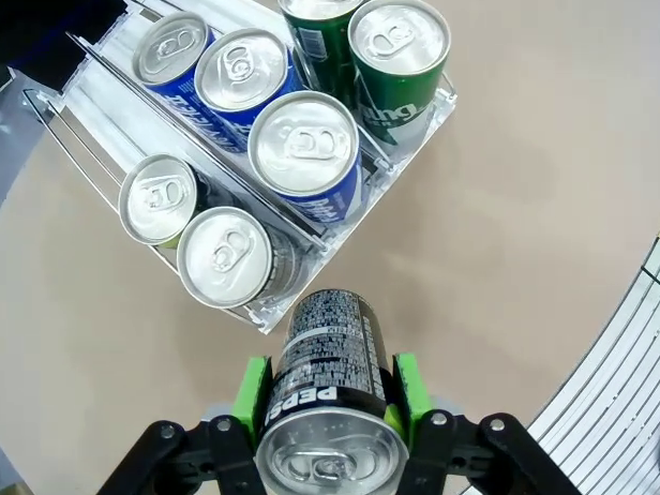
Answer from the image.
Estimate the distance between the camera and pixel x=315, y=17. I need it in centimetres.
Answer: I'd say 18.0 cm.
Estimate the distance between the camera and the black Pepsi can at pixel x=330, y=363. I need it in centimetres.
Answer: I'd say 12.5 cm.
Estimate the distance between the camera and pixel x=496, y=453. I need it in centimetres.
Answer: I'd say 8.8 cm.
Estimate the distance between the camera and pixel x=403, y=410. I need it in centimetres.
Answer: I'd say 11.6 cm.
